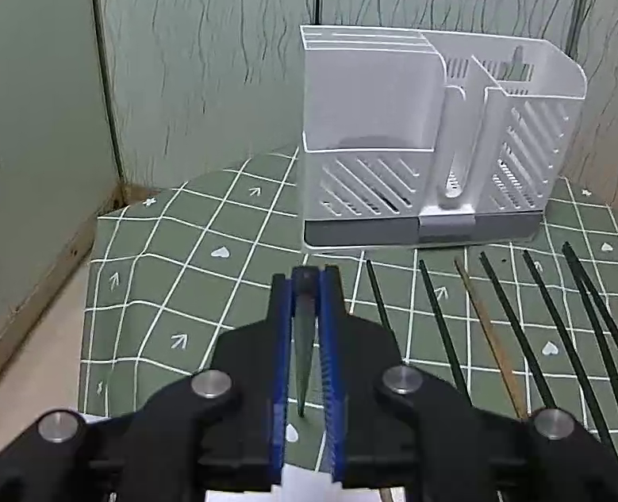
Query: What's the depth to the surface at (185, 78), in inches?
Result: Close to 35.0 inches.
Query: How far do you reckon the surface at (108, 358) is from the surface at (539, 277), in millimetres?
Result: Best guess: 385 millimetres.
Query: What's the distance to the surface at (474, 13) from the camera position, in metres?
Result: That's 0.703 metres.
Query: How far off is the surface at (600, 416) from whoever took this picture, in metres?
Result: Depth: 0.313 metres.
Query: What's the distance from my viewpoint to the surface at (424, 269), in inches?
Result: It's roughly 16.7 inches from the lens.
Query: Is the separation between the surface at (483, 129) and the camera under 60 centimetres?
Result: yes
